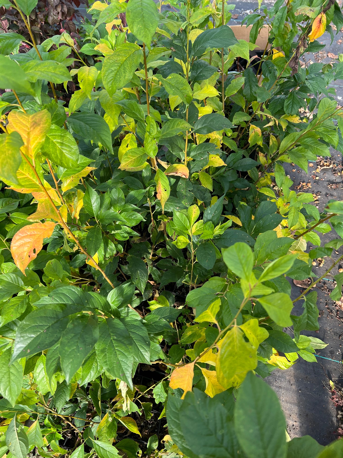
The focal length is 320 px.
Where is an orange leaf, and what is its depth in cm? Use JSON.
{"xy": [30, 243], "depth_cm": 48.3}
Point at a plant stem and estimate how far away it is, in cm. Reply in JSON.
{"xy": [64, 224], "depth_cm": 49.2}
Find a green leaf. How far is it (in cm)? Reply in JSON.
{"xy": [115, 349], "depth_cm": 42.5}
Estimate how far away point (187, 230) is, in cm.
61.9
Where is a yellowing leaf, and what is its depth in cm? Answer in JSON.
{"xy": [235, 358], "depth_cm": 34.0}
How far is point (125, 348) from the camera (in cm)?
42.5
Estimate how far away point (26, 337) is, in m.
0.389
